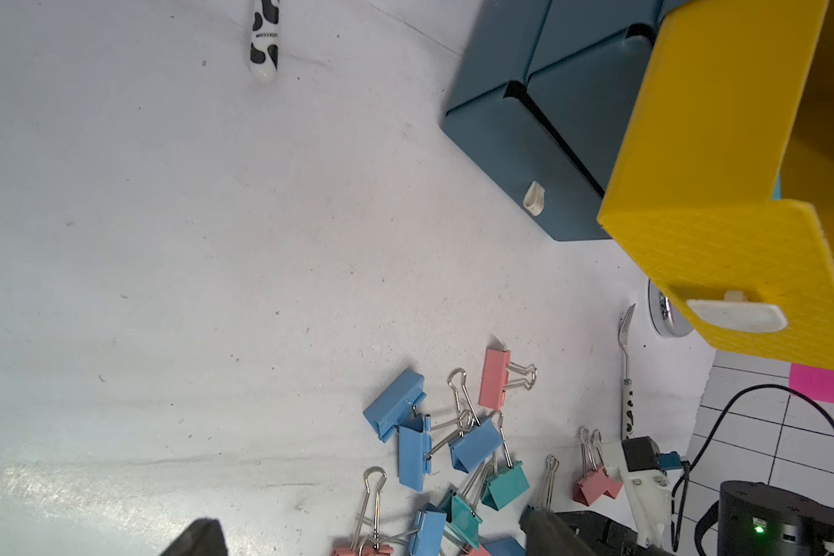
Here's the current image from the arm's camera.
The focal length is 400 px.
With the teal binder clip at [507, 483] as the destination, does the cow-pattern handle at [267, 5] travel closer to the camera or farther from the camera?
farther
Is moving the gripper left a move away from the cow-pattern handle? Write 1 for yes and 0 for no.
0
To reach the cow-pattern handle, does the teal binder clip at [507, 483] need to go left or right, judging by the image?
left
